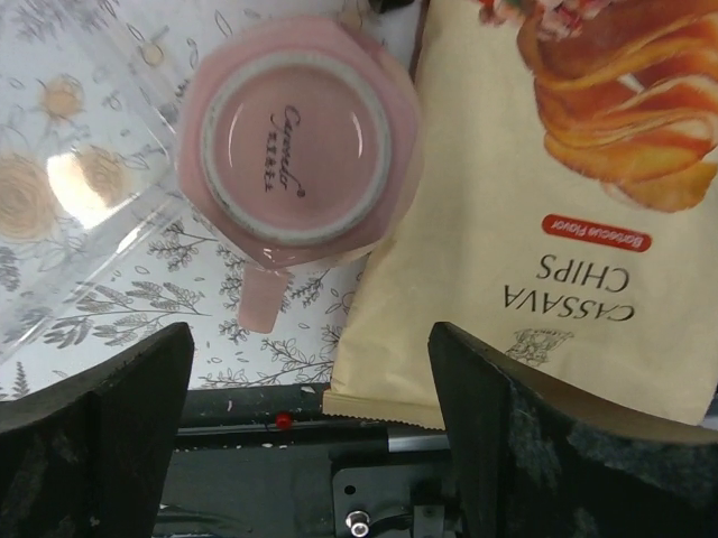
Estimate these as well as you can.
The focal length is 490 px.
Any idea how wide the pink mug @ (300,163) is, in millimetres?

Around 62 millimetres

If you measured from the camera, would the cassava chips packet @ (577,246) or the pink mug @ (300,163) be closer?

The pink mug

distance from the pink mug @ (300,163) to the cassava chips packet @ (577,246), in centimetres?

Around 15.0 centimetres

